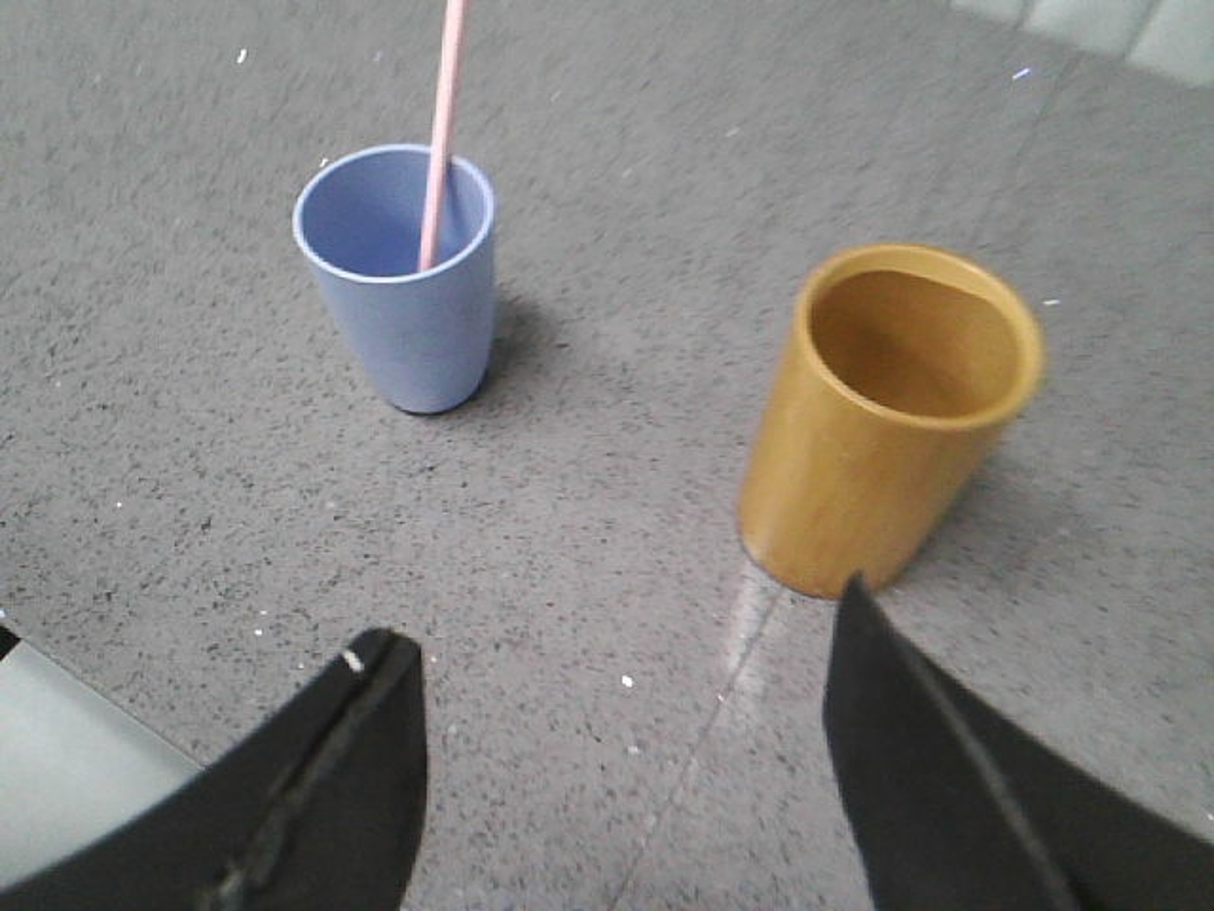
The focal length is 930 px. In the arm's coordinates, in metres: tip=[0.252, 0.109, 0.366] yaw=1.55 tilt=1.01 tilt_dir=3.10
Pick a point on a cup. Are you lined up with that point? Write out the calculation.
Cup: at (913, 361)
Where the gripper would land if lowered vertically: below the picture
Gap right in the picture ≈ 0.120 m
Gap up in the picture ≈ 0.197 m
Picture right, in the arm's axes = (cos(yaw), sin(yaw)) = (cos(1.55), sin(1.55)) = (0.021, 1.000)
Picture up, in the arm's axes = (-sin(yaw), cos(yaw)) = (-1.000, 0.021)
Move = gap right × picture right + gap up × picture up = 0.120 × (0.021, 1.000) + 0.197 × (-1.000, 0.021) = (-0.194, 0.124) m
Goal = tip + move = (0.252, 0.109) + (-0.194, 0.124) = (0.058, 0.233) m
Length of the move = √((-0.194)² + 0.124²) = 0.230 m
Lined up (within 0.02 m)? 0.230 ≥ 0.02, so no
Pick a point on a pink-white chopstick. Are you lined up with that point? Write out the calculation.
Pink-white chopstick: at (444, 99)
Where the gripper would land if lowered vertically: below the picture
Gap right in the picture ≈ -0.063 m
Gap up in the picture ≈ 0.288 m
Picture right, in the arm's axes = (cos(yaw), sin(yaw)) = (cos(1.55), sin(1.55)) = (0.021, 1.000)
Picture up, in the arm's axes = (-sin(yaw), cos(yaw)) = (-1.000, 0.021)
Move = gap right × picture right + gap up × picture up = -0.063 × (0.021, 1.000) + 0.288 × (-1.000, 0.021) = (-0.289, -0.057) m
Goal = tip + move = (0.252, 0.109) + (-0.289, -0.057) = (-0.037, 0.052) m
Length of the move = √((-0.289)² + (-0.057)²) = 0.295 m
Lined up (within 0.02 m)? 0.295 ≥ 0.02, so no
